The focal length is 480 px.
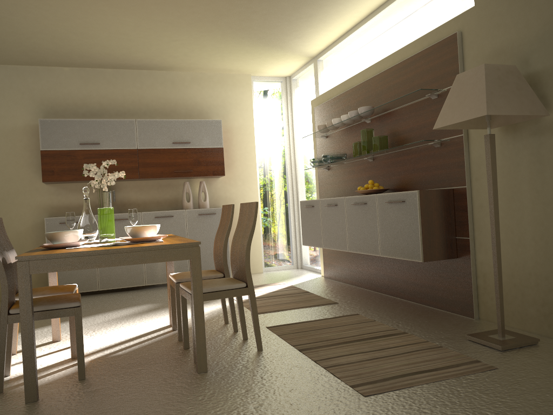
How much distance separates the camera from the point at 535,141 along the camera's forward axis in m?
3.17

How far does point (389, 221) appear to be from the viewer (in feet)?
13.7

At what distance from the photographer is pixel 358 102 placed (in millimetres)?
5250

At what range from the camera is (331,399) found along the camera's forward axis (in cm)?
238

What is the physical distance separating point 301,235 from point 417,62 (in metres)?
3.72

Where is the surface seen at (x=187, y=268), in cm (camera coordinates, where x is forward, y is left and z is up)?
(649, 120, -82)

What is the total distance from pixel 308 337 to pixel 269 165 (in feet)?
13.9

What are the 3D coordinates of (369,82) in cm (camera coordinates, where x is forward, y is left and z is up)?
(501, -97, 131)

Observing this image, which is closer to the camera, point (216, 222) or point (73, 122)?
point (73, 122)

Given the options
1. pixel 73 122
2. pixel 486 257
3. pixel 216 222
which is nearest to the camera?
pixel 486 257

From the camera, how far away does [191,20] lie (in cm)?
505

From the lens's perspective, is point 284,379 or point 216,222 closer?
point 284,379

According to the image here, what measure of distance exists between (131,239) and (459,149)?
2.58 metres

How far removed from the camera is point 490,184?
313 centimetres

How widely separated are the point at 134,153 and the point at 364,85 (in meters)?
3.10

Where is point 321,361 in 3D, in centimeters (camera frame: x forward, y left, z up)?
(295, -28, -95)

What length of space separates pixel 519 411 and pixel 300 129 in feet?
18.3

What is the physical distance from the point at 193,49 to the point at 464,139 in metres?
3.64

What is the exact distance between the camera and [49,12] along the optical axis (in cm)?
465

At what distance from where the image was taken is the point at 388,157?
15.6 ft

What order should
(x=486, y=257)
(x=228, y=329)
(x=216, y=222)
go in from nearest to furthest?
(x=486, y=257)
(x=228, y=329)
(x=216, y=222)

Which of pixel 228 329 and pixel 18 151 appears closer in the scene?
pixel 228 329

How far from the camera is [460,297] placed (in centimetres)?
388
